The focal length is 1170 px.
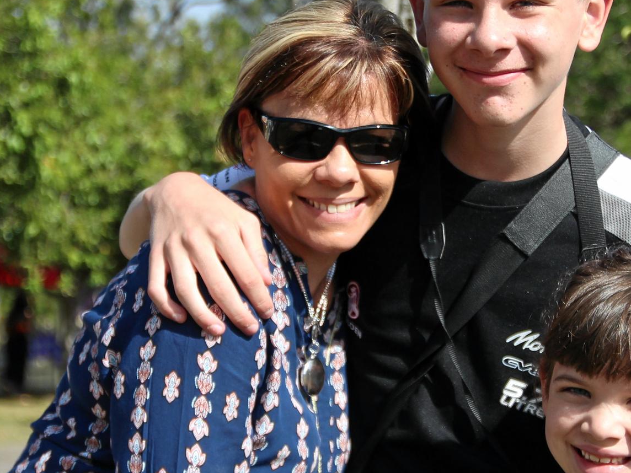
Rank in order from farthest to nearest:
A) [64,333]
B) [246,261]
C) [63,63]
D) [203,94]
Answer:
[64,333] > [203,94] > [63,63] > [246,261]

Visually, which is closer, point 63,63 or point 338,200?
point 338,200

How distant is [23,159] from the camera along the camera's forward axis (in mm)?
16941

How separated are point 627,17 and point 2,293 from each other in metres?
18.7

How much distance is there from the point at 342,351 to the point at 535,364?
350 millimetres

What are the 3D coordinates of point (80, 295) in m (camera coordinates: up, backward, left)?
(-1.52, -30.43, 6.02)

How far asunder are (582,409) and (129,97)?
67.7 ft

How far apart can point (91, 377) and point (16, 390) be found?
2271 cm

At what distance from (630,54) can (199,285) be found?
17.1 m

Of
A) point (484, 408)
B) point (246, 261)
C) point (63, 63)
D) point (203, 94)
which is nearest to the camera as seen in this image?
point (246, 261)

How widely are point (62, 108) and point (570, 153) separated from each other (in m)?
16.6

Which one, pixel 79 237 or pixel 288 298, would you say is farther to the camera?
pixel 79 237

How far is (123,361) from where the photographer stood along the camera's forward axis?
5.61 ft

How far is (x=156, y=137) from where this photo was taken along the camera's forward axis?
2150 centimetres

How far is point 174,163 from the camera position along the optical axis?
22037mm

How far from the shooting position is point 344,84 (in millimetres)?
1936

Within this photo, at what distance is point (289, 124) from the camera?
1.95m

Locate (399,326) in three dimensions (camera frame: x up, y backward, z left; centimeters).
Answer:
(-17, -215, -15)

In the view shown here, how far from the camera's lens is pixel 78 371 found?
1.82m

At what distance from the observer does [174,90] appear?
887 inches

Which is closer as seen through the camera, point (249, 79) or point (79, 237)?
point (249, 79)

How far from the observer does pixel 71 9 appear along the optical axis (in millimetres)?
20448

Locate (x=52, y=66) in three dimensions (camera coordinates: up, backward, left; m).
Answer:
(2.39, -17.02, 3.71)
